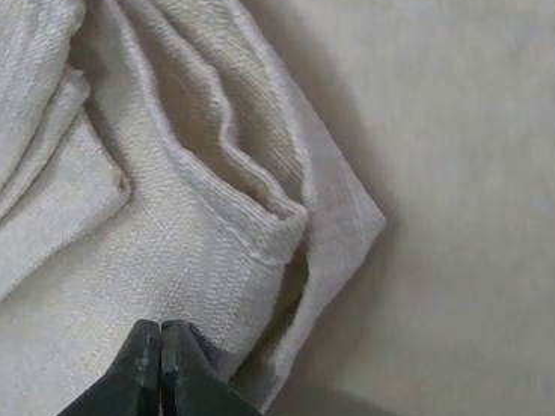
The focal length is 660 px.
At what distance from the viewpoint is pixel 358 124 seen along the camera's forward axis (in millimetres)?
129

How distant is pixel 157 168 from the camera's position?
0.142 metres

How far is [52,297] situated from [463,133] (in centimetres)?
10.4

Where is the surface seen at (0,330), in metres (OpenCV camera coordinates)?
(-0.077, 0.034, 0.171)

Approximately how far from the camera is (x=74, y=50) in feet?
0.481

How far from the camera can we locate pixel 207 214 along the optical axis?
0.447 ft

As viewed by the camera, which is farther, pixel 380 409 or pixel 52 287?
pixel 52 287

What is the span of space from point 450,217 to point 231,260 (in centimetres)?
4.2

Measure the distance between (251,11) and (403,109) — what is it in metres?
0.036

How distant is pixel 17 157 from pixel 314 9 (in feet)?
0.251

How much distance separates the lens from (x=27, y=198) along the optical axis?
156mm

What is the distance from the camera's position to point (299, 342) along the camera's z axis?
13.1 centimetres

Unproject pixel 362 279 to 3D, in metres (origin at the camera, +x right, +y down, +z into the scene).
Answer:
(0.016, 0.014, 0.132)

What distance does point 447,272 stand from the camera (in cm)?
12.5

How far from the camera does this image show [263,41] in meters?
0.127

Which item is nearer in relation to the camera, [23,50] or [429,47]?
[429,47]

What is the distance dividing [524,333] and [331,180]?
43mm

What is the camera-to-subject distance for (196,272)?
139 mm

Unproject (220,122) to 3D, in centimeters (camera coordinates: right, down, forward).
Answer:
(-1.2, -1.7, 13.3)

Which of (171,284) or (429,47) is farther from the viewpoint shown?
(171,284)

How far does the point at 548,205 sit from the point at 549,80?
0.066 feet
